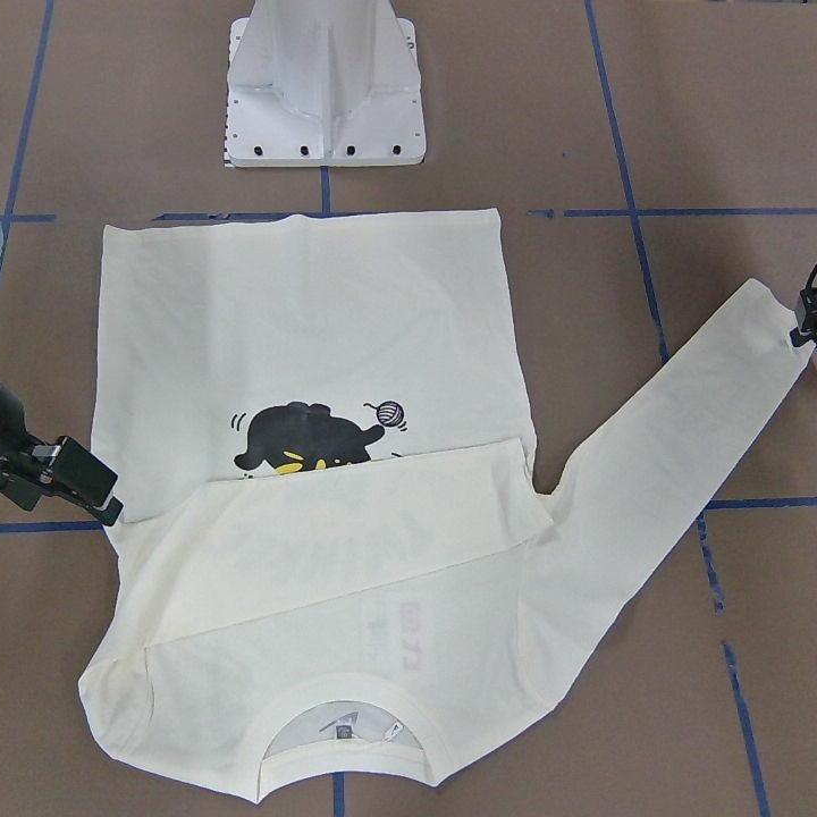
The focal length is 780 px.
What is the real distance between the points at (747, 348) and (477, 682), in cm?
51.5
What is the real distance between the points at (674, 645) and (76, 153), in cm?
92.3
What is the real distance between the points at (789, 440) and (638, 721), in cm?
36.7
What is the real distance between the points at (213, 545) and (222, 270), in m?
0.34
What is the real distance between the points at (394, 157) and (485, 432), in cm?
40.1
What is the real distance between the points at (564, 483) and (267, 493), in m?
0.32
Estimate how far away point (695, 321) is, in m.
0.96
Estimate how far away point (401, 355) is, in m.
0.92
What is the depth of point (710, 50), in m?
1.15
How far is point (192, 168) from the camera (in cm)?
101.6
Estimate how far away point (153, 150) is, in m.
1.02
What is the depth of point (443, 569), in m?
0.81
